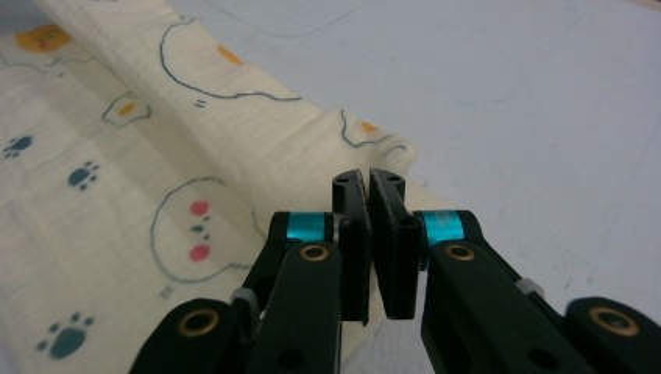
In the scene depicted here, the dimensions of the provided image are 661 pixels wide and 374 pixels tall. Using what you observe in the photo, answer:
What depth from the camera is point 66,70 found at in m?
0.22

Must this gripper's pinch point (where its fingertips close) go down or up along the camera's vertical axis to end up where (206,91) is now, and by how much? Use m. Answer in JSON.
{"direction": "up", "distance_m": 0.050}

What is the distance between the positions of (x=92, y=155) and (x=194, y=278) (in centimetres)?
9.4

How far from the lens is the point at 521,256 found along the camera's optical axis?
14.3 cm

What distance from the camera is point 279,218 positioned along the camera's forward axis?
0.09m

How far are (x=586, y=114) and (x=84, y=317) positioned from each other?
0.27 metres

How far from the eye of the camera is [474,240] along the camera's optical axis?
0.255ft

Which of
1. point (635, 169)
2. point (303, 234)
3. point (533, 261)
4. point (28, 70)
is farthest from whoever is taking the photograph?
point (28, 70)

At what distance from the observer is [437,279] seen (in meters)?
0.07

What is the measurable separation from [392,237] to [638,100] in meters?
0.22

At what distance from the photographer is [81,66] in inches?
8.60

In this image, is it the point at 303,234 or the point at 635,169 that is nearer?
the point at 303,234

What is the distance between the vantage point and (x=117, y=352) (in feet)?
0.40

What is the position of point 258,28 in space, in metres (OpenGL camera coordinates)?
(-0.052, 0.114, -0.244)

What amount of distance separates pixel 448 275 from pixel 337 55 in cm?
19.3

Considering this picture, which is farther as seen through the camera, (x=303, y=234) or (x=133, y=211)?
(x=133, y=211)

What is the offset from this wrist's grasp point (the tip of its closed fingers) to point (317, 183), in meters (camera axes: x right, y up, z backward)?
(-0.013, 0.008, -0.008)

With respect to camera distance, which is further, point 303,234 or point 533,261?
point 533,261

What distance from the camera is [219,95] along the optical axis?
153 millimetres

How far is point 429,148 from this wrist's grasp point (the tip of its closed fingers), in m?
0.08

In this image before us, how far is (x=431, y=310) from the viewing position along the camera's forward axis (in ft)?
0.23

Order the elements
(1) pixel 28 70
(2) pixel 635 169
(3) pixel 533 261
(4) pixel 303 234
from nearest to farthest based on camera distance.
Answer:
(4) pixel 303 234 → (3) pixel 533 261 → (2) pixel 635 169 → (1) pixel 28 70

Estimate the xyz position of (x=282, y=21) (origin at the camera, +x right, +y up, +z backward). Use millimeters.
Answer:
(-35, 123, -251)

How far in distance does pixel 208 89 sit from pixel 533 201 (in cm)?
16.1

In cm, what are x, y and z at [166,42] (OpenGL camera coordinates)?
(-8.5, 7.4, -17.4)

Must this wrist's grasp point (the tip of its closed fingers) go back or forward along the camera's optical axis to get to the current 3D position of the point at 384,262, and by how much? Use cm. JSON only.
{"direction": "back", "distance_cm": 2.8}

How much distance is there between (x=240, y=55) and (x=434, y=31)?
0.14 meters
